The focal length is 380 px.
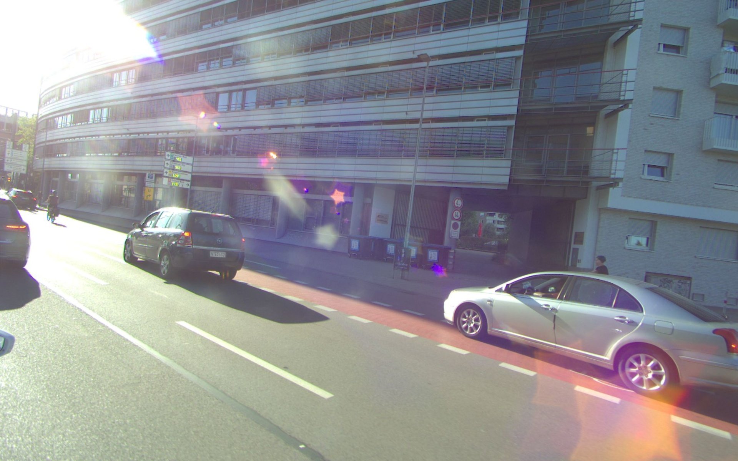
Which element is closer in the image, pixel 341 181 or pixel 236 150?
pixel 341 181

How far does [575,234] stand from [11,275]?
823 inches

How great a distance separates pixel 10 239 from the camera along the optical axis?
674 cm

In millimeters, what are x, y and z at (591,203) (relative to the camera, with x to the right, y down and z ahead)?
(10400, -1694, 17858)

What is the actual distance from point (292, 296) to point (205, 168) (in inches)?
947

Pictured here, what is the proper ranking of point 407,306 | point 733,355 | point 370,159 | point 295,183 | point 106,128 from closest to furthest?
point 733,355 < point 407,306 < point 370,159 < point 295,183 < point 106,128

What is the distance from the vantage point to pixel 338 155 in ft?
76.6

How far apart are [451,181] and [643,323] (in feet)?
49.1

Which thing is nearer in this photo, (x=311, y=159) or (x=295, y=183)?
(x=311, y=159)

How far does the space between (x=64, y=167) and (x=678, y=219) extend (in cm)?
5525

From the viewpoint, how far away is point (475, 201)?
2468 cm

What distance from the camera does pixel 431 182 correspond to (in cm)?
2025

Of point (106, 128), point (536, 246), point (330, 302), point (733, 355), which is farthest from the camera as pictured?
point (106, 128)

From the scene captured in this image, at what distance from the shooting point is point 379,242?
21756 mm

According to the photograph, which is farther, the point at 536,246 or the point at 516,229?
the point at 516,229

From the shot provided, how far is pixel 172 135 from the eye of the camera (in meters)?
31.7

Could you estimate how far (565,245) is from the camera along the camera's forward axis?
19.9 m

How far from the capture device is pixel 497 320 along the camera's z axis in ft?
21.9

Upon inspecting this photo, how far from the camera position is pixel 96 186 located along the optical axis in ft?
133

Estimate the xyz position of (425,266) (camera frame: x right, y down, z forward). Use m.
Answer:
(2.88, 1.29, 19.82)

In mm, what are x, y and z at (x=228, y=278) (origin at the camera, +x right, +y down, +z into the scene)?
(-3674, 942, 9835)

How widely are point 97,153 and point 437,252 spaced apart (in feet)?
122

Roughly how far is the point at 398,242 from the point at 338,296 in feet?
37.4
